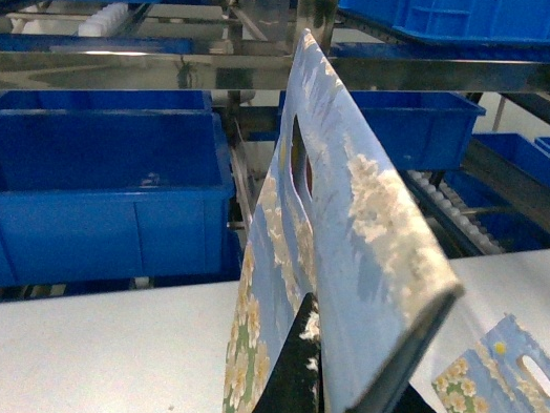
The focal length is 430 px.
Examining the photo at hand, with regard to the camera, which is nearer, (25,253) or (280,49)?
(280,49)

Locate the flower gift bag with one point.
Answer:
(356, 224)

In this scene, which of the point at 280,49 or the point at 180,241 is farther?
the point at 180,241

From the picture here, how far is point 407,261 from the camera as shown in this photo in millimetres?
60

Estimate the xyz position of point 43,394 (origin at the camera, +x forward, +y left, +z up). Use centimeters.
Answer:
(49.4, 27.2, -22.2)

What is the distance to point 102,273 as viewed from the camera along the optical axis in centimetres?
65.2

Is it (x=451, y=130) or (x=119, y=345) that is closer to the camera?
(x=119, y=345)

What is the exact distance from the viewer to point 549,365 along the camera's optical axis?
1.296ft

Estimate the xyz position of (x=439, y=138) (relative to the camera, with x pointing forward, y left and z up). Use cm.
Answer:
(105.0, -41.0, 17.1)

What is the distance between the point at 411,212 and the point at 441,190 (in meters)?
1.13

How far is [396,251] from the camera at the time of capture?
63 millimetres

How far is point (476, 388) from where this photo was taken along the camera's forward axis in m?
0.46

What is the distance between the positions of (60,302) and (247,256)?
0.49m

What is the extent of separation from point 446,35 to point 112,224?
1.603ft

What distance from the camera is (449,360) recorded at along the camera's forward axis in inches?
22.20

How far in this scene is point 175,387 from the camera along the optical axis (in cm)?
51.4

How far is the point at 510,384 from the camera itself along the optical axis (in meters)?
0.43

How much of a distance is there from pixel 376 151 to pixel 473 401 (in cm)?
49.8
